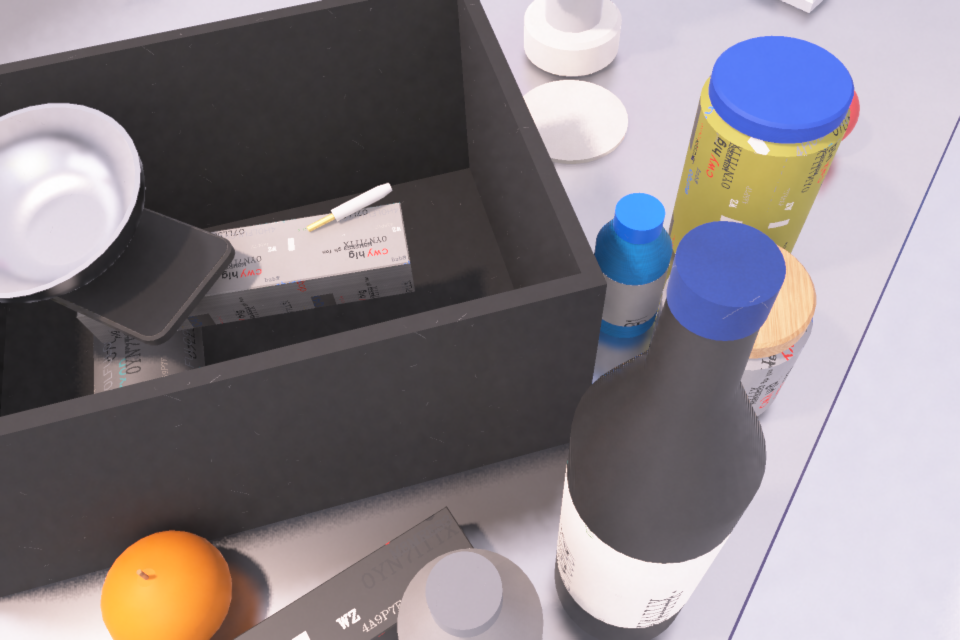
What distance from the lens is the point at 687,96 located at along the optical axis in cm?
69.8

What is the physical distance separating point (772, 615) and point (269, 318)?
923mm

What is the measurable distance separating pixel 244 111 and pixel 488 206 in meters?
0.18

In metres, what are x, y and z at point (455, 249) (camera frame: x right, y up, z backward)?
(-0.018, 0.053, -0.612)

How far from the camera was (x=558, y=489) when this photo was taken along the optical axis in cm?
50.8

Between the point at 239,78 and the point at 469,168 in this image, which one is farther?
the point at 469,168

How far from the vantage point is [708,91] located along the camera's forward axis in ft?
1.64

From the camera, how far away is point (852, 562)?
120.7 cm

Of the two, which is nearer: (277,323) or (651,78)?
(277,323)

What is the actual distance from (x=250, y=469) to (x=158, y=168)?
0.832 feet

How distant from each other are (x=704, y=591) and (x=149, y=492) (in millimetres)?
313

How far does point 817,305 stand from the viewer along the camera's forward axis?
1.887 feet

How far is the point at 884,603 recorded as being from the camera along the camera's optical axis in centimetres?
117.4

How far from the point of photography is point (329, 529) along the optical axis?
500 mm

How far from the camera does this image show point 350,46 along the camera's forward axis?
53.6 cm

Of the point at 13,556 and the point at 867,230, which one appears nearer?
the point at 13,556

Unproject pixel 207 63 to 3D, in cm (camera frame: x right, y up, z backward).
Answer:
(-17.3, 16.3, -51.8)
